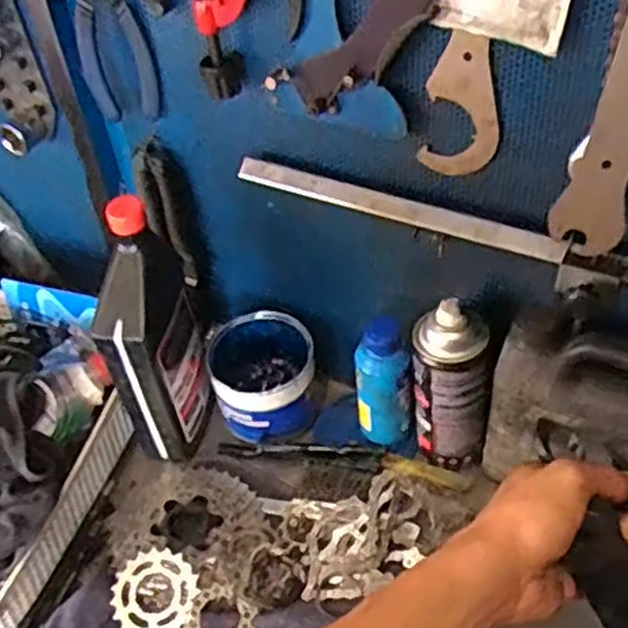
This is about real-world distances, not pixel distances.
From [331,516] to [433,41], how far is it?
40.0 cm

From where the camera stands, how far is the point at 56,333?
849 mm

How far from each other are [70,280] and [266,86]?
463 mm

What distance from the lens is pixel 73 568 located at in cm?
69.0

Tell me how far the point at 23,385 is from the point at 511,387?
42.8 centimetres

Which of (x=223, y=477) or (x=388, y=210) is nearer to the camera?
(x=388, y=210)

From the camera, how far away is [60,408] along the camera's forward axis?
2.378 feet

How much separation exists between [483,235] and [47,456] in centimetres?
41.2

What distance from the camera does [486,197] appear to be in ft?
1.976

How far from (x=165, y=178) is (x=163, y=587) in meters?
0.366

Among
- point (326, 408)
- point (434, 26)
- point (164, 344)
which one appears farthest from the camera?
point (326, 408)

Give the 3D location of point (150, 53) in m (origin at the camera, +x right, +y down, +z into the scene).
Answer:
(-0.133, -0.212, 0.666)

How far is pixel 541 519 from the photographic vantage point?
16.77 inches

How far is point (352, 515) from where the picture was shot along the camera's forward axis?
0.699 meters

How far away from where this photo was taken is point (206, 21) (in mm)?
591

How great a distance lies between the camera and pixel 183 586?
2.193ft

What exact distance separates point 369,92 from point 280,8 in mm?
84

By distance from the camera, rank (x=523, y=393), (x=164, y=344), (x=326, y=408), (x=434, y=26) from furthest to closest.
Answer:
(x=326, y=408), (x=164, y=344), (x=523, y=393), (x=434, y=26)

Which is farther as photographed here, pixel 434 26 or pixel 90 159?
pixel 90 159

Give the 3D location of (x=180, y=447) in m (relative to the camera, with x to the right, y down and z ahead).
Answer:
(-0.129, 0.130, 0.772)

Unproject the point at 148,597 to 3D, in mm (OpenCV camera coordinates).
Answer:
(-141, 241, 670)

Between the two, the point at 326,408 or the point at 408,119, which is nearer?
the point at 408,119

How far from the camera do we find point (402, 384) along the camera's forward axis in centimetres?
68.8
